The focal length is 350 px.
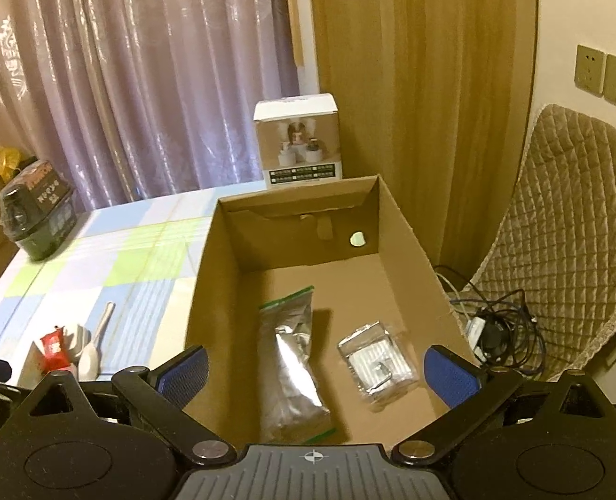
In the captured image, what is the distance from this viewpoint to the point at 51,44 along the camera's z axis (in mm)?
1052

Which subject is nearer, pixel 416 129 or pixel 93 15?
pixel 416 129

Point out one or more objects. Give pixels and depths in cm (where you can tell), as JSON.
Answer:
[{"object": "clear plastic packet", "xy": [375, 362]}, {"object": "silver foil zip pouch", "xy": [291, 362], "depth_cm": 32.0}, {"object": "open brown cardboard box", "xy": [400, 252], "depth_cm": 38.9}]

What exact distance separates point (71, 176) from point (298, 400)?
5.716 ft

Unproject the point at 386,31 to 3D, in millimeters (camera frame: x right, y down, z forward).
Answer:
(148, -417, 568)

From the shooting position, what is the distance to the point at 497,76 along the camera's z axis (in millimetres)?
624

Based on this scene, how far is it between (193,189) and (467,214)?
128.1 centimetres

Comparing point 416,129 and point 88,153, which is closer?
point 416,129

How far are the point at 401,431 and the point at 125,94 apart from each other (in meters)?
1.60

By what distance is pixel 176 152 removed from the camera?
1.53 meters

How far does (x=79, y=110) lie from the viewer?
1.24 m

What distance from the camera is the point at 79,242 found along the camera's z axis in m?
0.64

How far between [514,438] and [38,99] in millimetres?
1924

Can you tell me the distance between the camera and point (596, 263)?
0.46 metres

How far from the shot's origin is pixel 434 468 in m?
0.05

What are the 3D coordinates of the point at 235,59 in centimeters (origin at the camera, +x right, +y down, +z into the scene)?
(-30.1, -79.1, 129.2)

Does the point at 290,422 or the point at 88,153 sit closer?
the point at 290,422

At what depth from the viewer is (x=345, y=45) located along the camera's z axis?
1.918 ft
